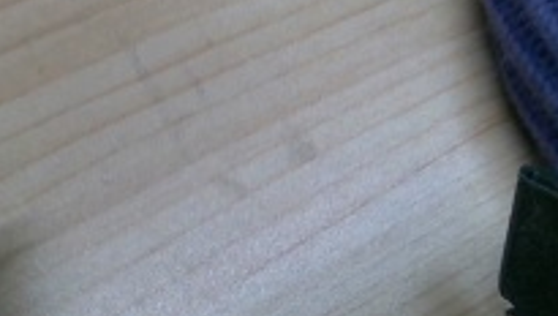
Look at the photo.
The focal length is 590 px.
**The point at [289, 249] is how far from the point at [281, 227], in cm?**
0.5 centimeters

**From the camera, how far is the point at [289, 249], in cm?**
12.8 centimeters

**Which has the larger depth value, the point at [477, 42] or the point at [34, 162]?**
the point at [477, 42]

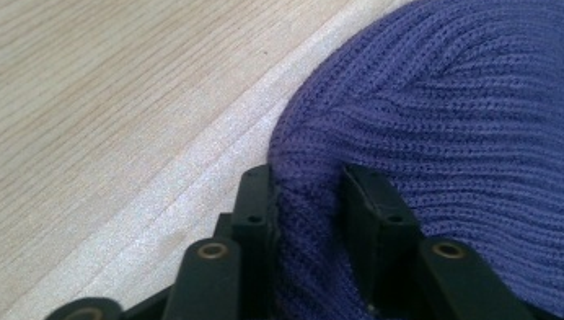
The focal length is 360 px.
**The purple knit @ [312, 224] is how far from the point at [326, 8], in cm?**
8.1 centimeters

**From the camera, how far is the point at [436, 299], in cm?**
6.1 centimeters

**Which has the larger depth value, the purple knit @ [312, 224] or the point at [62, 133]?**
the point at [62, 133]

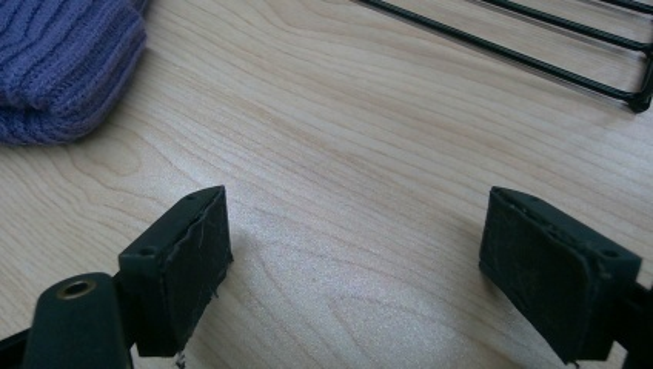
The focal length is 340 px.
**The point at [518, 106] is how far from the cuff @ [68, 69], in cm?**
16.3 centimeters

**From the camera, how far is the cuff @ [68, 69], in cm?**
11.2 centimeters

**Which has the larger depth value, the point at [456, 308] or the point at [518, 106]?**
the point at [518, 106]

